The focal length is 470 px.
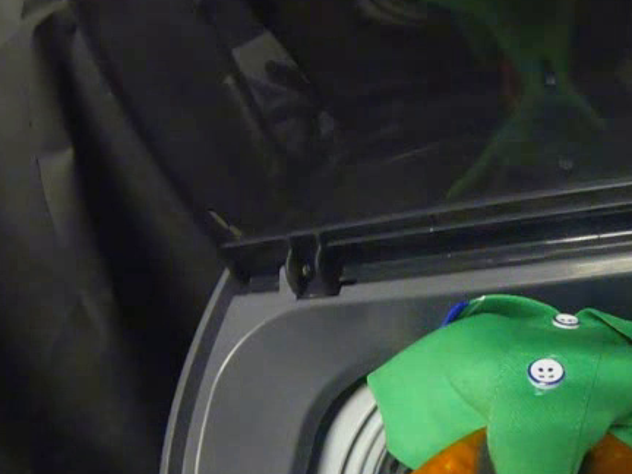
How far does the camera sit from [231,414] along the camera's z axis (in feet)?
0.787

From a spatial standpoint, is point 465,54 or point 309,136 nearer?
point 465,54

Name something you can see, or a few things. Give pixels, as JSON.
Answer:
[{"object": "green shirt", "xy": [568, 397]}]

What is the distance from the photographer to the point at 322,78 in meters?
0.233

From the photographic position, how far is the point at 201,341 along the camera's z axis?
279 mm

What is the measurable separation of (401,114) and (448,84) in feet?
0.103

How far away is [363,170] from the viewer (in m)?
0.264

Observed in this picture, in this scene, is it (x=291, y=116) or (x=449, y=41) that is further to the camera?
(x=291, y=116)

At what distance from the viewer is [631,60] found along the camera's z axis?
158 mm

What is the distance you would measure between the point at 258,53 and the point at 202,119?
67 mm

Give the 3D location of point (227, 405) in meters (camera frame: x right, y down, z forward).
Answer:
(-0.057, 0.101, 0.242)

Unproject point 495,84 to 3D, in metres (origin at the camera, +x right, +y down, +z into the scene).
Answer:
(0.079, -0.083, 0.199)

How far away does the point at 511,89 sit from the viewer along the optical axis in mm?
197

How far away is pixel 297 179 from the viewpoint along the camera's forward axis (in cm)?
28.7

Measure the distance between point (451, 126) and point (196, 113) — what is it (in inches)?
6.29

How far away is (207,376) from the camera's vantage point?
25.9 cm

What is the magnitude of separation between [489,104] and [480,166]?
0.132 feet

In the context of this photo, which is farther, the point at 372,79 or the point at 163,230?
the point at 163,230
